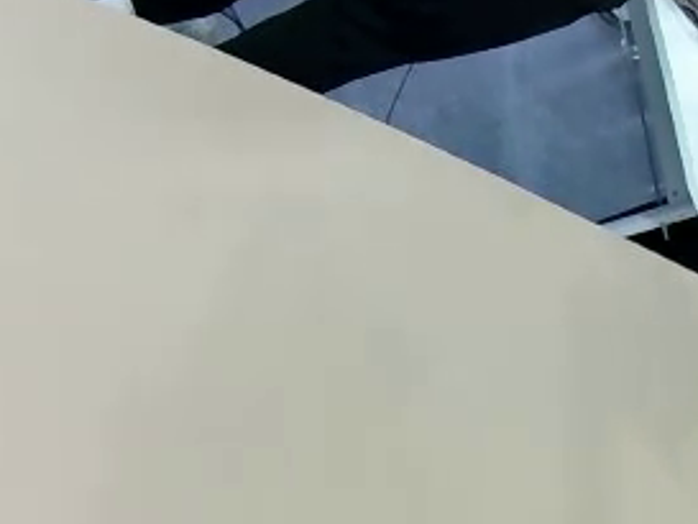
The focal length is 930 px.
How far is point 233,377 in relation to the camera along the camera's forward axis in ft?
1.527

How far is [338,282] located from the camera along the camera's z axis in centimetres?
54.8

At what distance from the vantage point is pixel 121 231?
1.433ft

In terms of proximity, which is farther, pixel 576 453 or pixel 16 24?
pixel 576 453

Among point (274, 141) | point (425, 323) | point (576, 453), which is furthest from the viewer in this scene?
point (576, 453)

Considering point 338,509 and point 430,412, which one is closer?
point 338,509

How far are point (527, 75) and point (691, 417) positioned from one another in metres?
2.104

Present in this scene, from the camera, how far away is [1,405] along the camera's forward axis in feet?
1.191

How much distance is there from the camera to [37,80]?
1.386 ft

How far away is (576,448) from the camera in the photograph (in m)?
0.716

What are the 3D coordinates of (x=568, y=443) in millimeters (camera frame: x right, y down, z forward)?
(173, 142, 708)

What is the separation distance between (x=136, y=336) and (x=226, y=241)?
8.4cm

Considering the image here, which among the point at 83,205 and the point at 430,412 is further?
the point at 430,412

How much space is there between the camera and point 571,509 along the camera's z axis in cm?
68.5

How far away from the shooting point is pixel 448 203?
0.665 m

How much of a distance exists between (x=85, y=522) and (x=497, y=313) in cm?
38.2

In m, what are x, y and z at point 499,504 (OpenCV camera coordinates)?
(0.102, 0.165, 0.611)

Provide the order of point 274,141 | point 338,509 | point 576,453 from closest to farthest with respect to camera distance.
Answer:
point 338,509 → point 274,141 → point 576,453

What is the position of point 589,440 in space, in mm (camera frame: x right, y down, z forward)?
(197, 146, 735)

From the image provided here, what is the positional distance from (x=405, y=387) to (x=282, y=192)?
142mm

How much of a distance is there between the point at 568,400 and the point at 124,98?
0.440 meters

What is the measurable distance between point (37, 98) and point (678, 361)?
0.746m

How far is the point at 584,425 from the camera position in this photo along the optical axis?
0.737 m
